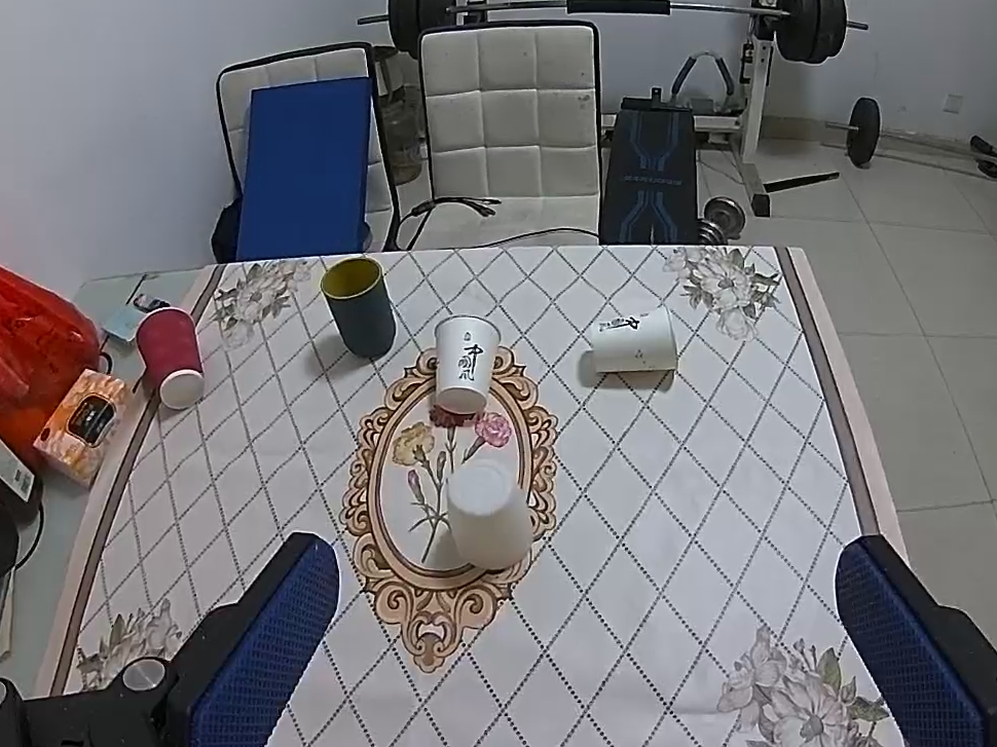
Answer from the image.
1. If the image were rotated 180 degrees in its own plane, which side of the white printed cup seen at column 637, row 343 would the dark green cup seen at column 352, row 288 be on, right or left?
right
2. Consider two statements: the plain white cup seen at column 488, row 519 is to the right of the red cup seen at column 169, row 347, and the plain white cup seen at column 488, row 519 is to the left of the red cup seen at column 169, row 347. Which statement holds, the first claim or the second claim?
the first claim
3. Scanning the image from left to right, is the red cup seen at column 169, row 347 passed before the plain white cup seen at column 488, row 519?
yes
4. Does nudging the dark green cup seen at column 352, row 288 on its left side, as the camera sees it, move it farther or closer, relative to the white printed cup seen at column 637, row 343?
closer
